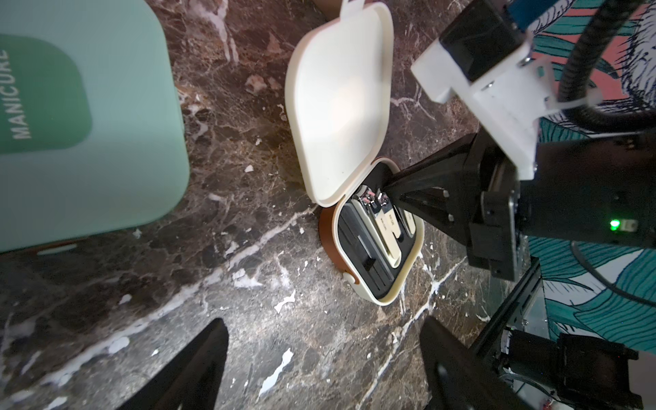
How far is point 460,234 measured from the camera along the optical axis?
0.17m

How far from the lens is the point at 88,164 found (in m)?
0.09

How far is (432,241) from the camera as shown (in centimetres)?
29.6

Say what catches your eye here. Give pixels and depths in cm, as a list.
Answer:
- mint green case (89, 123): 9.5 cm

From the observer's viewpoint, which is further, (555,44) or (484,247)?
(555,44)

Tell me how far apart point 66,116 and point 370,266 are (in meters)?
0.20

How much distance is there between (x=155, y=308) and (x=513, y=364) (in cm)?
50.4

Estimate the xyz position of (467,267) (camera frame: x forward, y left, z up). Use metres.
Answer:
(0.348, -0.220, -0.097)

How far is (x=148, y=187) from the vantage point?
10.4cm

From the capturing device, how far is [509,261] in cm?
13.7

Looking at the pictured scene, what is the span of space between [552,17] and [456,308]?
0.63 meters

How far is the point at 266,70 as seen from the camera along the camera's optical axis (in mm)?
173

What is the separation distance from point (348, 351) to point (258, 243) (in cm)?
12.6

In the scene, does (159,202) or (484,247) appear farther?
(484,247)

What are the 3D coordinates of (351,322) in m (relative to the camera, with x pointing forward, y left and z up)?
(0.207, -0.026, -0.104)

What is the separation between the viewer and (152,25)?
0.11 metres

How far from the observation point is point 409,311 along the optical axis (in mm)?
258

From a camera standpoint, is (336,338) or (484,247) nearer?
(484,247)
